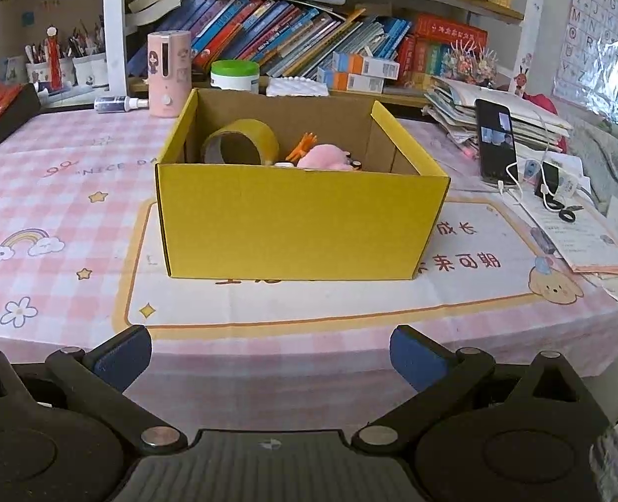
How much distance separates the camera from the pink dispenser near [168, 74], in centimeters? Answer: 58.5 centimeters
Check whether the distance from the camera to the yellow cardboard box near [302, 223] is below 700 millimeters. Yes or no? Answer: yes
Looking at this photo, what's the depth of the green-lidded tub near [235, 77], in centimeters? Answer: 61.0 centimeters
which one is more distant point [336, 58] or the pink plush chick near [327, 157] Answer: point [336, 58]
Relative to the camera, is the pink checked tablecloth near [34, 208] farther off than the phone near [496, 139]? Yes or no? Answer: no
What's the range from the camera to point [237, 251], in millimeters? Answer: 318 millimeters
